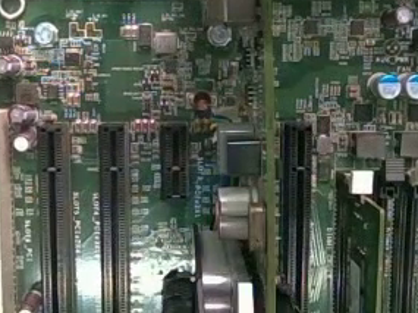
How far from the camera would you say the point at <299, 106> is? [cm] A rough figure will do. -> ~20 cm
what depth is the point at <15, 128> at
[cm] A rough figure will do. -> ~19 cm
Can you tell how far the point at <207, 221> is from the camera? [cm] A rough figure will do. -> ~20 cm
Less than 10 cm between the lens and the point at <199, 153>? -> No
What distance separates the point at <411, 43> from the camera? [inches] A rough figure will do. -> ~8 in
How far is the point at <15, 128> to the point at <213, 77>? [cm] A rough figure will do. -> ~7 cm
